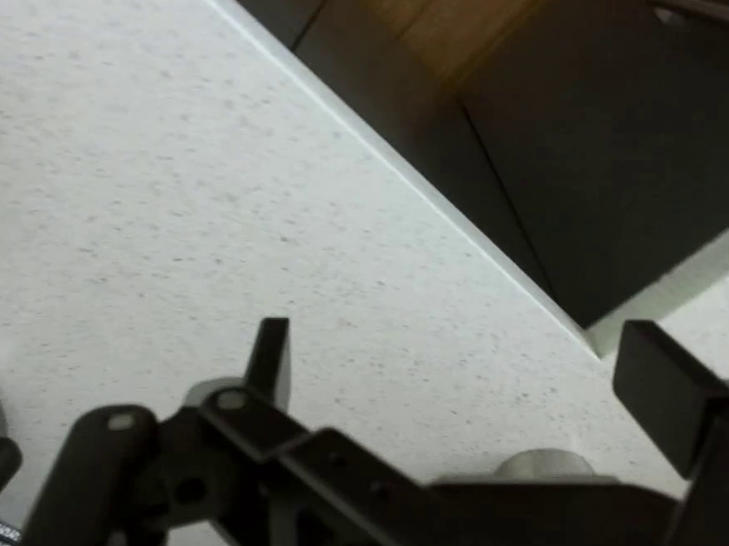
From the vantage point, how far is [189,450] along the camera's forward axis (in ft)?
0.35

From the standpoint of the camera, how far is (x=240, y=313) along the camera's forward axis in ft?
1.27

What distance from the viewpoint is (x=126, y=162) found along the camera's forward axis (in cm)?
34.0

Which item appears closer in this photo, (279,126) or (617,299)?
(279,126)

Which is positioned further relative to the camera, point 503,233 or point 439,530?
point 503,233

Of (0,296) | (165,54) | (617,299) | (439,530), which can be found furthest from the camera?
(617,299)

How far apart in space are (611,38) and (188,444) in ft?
2.78

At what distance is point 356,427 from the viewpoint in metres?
0.43

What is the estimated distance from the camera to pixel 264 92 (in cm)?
31.9

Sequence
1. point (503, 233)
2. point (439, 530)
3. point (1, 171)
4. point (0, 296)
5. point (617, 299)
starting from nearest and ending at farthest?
point (439, 530) → point (1, 171) → point (0, 296) → point (617, 299) → point (503, 233)

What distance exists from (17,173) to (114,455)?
1.017ft

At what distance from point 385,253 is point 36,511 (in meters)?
0.29

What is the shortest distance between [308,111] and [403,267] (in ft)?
0.35

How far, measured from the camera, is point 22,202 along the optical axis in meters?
0.35

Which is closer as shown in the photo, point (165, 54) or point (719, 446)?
point (719, 446)

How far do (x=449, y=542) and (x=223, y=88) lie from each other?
11.43 inches

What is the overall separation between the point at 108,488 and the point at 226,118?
0.878 ft

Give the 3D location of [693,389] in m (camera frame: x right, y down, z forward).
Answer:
(0.068, 0.024, 0.130)

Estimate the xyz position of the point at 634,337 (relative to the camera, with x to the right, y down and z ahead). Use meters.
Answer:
(0.067, 0.016, 0.155)

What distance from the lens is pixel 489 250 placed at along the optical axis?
363 millimetres

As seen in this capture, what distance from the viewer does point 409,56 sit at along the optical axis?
1.16 metres

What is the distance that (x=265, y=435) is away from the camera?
10.3 centimetres

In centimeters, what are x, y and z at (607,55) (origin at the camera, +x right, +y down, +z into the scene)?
(30.2, -27.1, 77.4)
